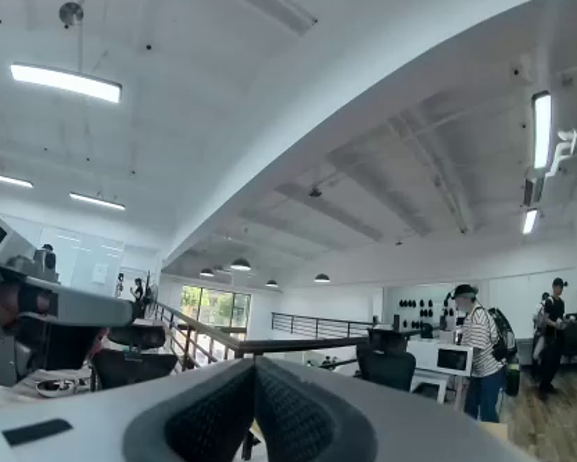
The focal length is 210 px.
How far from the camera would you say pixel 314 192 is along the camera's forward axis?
9.926ft

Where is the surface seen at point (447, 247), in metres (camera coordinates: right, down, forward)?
(4.457, 0.355, 5.298)

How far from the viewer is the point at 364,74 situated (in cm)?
86.5

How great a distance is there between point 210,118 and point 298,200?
2.558 meters

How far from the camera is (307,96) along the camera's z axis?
4.085 ft

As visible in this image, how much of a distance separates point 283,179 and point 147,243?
4861 mm

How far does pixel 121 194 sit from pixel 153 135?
2809 mm

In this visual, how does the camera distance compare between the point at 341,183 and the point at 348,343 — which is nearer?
the point at 348,343

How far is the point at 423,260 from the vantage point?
5.742 metres

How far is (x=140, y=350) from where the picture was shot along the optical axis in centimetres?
86.7

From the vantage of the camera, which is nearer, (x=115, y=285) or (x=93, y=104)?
(x=93, y=104)

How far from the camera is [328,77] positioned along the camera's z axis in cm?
110.3

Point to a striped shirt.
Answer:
[487, 350]

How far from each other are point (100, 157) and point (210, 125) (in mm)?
2606

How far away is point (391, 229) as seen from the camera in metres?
5.864

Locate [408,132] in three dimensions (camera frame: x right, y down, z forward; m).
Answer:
(1.546, -1.269, 2.484)

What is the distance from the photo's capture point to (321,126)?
105.6 cm

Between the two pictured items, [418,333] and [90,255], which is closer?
[418,333]
